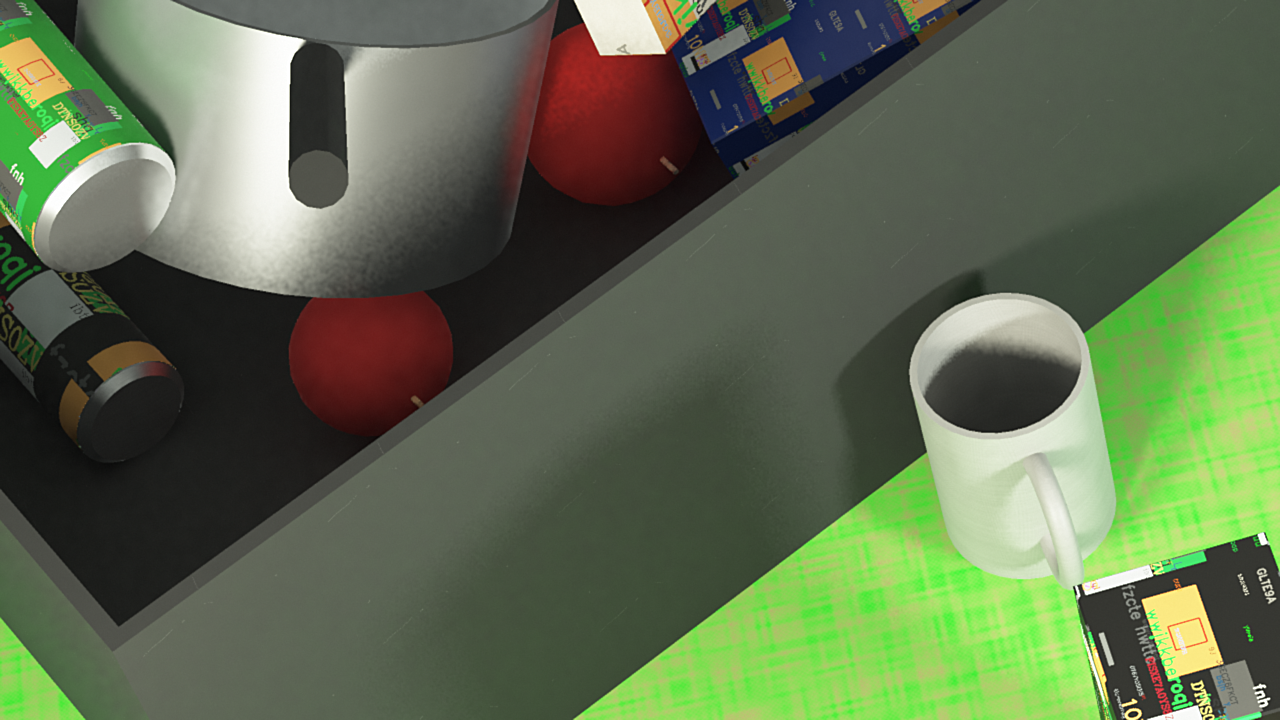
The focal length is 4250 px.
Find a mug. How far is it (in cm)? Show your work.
Pixel: (1027, 474)
Edge pixels: (986, 295), (1039, 577)
Size in the image = √((1039 - 986)² + (577 - 295)²) = 287 px
True size ≈ 12.0 cm
Distance = focal length × true size / size in the image = 4250 × 12.0 / 287 = 177.7 cm
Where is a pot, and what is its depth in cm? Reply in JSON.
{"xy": [402, 125], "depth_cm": 171.3}
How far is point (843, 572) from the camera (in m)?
1.74
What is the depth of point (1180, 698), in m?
1.44
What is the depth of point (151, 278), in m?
1.90
